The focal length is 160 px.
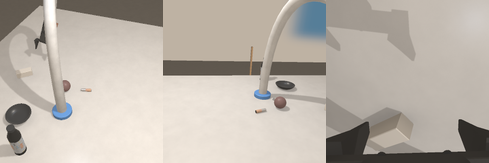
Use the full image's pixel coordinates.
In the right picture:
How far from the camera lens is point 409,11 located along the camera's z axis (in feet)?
0.538

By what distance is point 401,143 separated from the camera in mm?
312

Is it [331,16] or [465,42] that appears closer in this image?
[465,42]

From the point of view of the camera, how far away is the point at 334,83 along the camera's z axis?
10.02 inches

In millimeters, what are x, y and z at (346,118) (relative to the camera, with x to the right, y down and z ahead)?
(-117, 72, 305)

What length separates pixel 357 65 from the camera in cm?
22.2

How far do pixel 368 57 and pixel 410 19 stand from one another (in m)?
0.077

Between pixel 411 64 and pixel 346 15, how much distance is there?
0.095 metres

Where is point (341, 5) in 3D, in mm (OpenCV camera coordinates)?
(-74, -85, 178)

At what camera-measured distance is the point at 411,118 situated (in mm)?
261

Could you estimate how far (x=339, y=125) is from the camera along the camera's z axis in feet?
1.062

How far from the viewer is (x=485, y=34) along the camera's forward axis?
0.520 ft

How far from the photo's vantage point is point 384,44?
0.194 m

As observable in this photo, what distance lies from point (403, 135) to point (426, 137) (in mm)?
63

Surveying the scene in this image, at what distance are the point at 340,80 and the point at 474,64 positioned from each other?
7.71 inches
